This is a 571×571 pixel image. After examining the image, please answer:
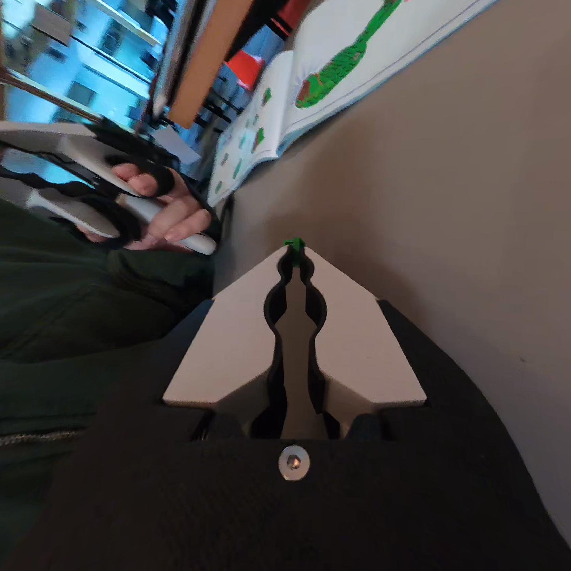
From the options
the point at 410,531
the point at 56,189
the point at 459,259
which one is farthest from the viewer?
the point at 56,189

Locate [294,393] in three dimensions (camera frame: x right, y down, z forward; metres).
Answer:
(0.007, 0.065, 0.169)

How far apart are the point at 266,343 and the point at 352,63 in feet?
0.684

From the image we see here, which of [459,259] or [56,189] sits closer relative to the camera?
[459,259]

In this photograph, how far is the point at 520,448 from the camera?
0.082 meters

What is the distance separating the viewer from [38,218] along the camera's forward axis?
30.5 centimetres

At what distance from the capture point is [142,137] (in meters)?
3.622

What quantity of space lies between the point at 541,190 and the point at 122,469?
0.141m

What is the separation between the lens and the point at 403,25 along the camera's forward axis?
154mm

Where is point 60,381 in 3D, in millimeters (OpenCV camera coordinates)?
(-149, 63, 193)

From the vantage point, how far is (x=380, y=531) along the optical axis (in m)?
0.043

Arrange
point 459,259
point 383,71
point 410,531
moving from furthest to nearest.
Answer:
point 383,71 > point 459,259 > point 410,531

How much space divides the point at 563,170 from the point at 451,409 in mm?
89

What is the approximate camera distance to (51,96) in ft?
15.270

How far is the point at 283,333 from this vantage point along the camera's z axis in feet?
0.620

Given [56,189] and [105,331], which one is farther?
[105,331]

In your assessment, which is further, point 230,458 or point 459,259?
point 459,259

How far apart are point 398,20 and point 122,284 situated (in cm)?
30.0

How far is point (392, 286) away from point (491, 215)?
4.8 cm

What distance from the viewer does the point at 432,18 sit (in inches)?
5.47

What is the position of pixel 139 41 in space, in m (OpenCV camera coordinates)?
(-2.588, -4.390, 4.849)

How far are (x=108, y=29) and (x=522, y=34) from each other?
22.989 feet

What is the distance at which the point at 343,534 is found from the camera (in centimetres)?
4.3
